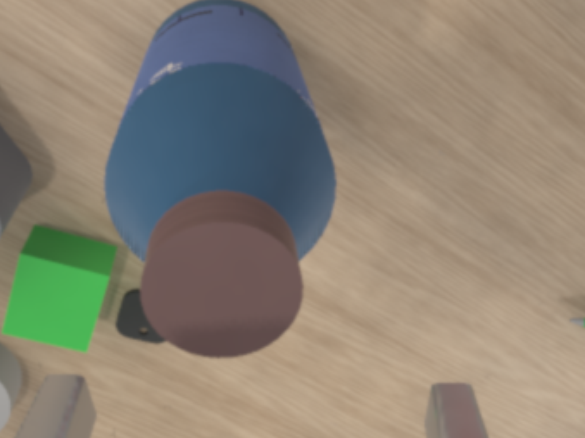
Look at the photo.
farther item, the bottle seen at (221, 178) vs the block seen at (59, 288) ... the block
the surface at (580, 42) depth estimate ... 0.264 m
depth margin the surface at (314, 211) over the surface at (204, 204) ... 0.029 m
the surface at (100, 19) distance to camera ... 0.245 m
the surface at (176, 409) camera range ... 0.328 m
distance between the block seen at (59, 288) and the bottle seen at (221, 178) ... 0.151 m
the surface at (420, 304) distance from lens ... 0.313 m
